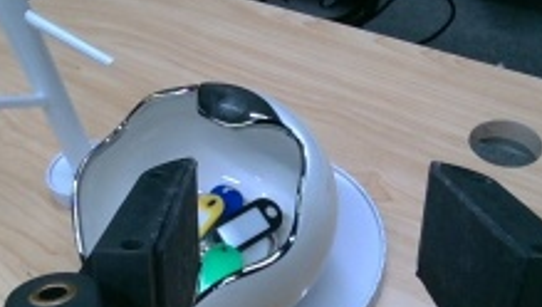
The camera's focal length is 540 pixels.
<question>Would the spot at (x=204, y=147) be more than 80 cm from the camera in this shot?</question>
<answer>No.</answer>
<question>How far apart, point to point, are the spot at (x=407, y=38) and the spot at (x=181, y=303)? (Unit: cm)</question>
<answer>164</answer>
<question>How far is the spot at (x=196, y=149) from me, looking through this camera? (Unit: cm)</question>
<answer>33</answer>
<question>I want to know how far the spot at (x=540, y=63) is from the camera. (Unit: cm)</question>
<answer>148</answer>
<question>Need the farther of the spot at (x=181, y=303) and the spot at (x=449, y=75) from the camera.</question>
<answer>spot at (x=449, y=75)</answer>
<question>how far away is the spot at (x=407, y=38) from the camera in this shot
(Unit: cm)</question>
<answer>163</answer>
